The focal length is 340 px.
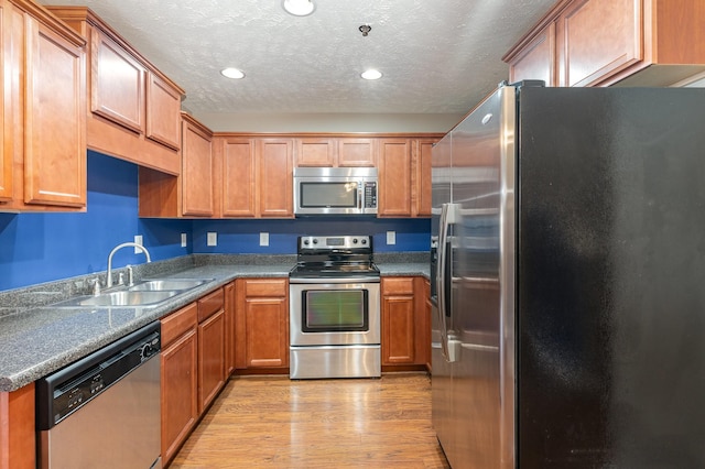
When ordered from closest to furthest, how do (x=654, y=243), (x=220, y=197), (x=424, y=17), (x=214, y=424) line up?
(x=654, y=243)
(x=424, y=17)
(x=214, y=424)
(x=220, y=197)

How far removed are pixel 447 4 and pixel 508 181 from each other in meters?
1.15

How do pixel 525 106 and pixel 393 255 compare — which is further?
pixel 393 255

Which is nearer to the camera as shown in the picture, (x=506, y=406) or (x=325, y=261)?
(x=506, y=406)

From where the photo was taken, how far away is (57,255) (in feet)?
6.18

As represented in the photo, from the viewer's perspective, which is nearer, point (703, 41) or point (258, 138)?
point (703, 41)

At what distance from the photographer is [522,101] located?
3.77 ft

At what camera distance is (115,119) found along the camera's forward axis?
5.90 feet

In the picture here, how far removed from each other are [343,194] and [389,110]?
101 centimetres

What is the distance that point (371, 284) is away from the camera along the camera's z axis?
3.00 meters

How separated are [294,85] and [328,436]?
259 centimetres

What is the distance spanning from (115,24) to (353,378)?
9.74 feet

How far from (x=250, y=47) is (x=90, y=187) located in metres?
1.32

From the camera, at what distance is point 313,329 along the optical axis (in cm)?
298

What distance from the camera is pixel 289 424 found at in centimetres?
233

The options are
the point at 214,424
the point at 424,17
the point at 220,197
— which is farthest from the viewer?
the point at 220,197

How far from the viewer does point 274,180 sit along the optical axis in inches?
130

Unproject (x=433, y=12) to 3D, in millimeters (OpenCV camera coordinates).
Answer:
(425, -1166, 1807)

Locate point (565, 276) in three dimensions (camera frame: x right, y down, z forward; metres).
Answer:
(0.71, 0.14, 1.15)

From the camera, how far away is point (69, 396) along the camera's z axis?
1.15 meters

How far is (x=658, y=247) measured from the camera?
1.14 m

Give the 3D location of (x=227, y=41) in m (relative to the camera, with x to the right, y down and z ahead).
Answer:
(-0.76, -1.18, 2.09)

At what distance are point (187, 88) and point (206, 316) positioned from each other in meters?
1.89
